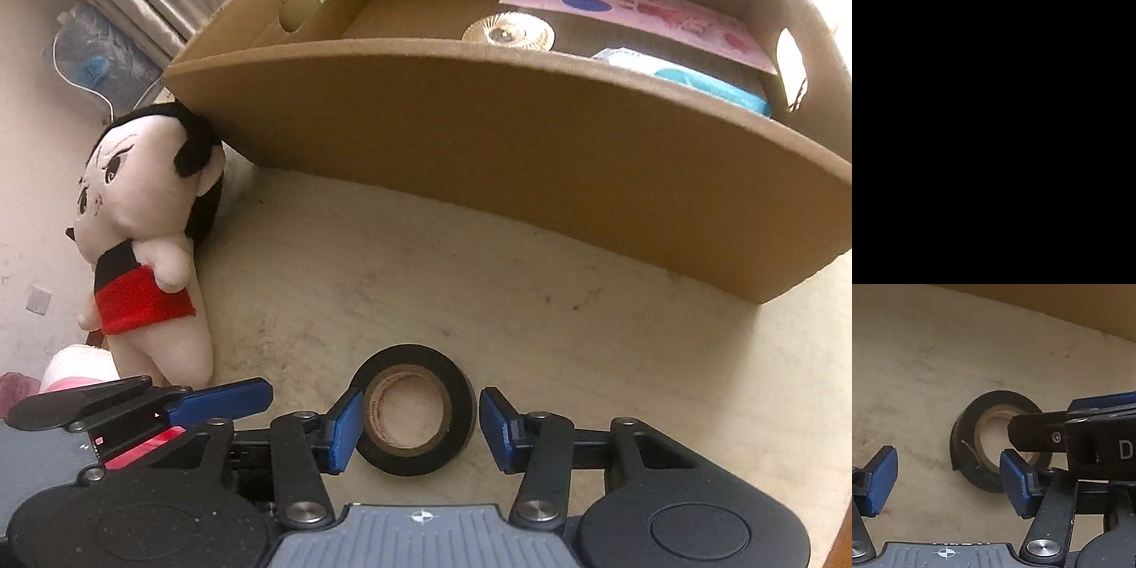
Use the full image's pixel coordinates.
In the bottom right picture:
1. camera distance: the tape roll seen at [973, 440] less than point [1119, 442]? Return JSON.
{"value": false}
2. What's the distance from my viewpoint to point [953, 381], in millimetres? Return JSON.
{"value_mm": 239}
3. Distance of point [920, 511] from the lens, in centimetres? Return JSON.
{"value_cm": 20.1}
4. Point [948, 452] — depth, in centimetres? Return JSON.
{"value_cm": 22.3}
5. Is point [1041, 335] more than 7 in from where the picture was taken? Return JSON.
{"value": true}
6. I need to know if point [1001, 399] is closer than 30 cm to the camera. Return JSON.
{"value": true}
